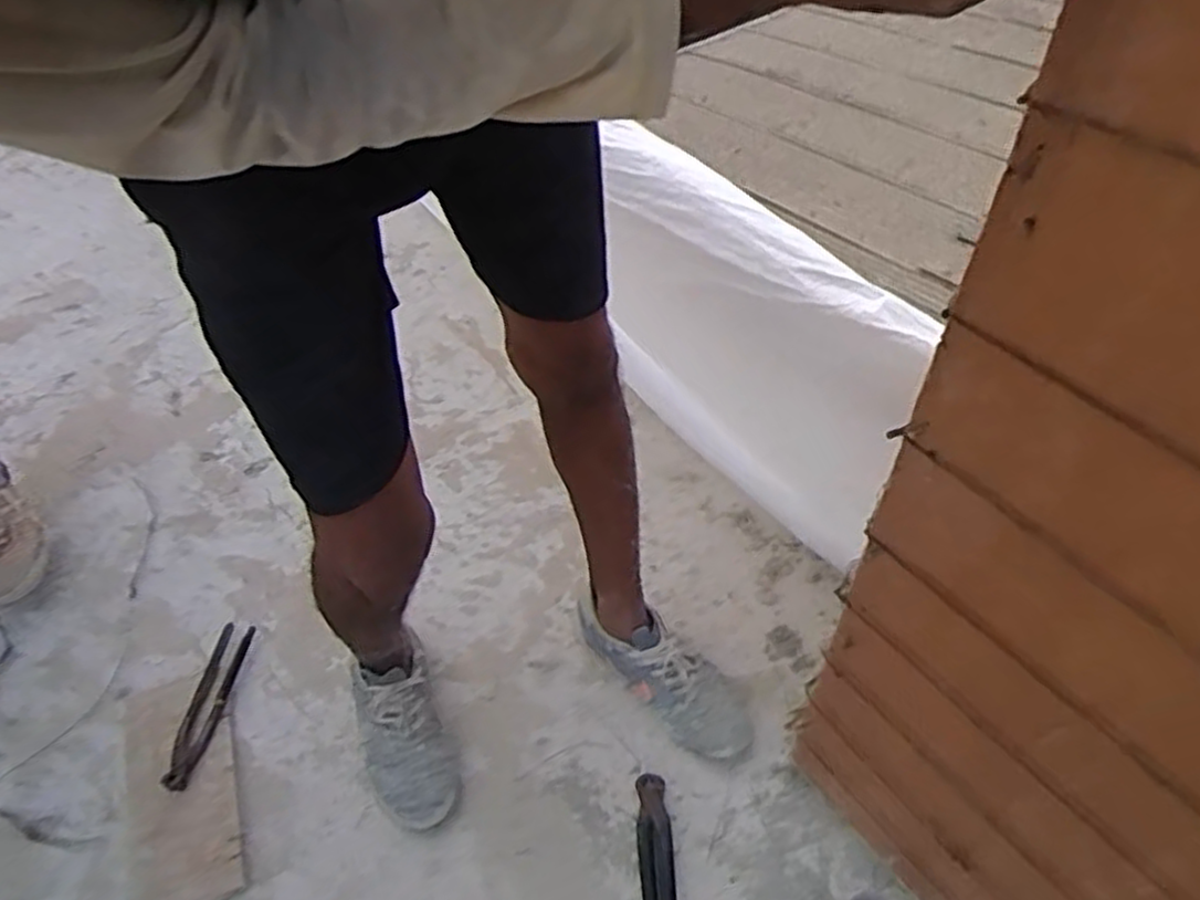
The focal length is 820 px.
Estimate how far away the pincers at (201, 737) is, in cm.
107.9
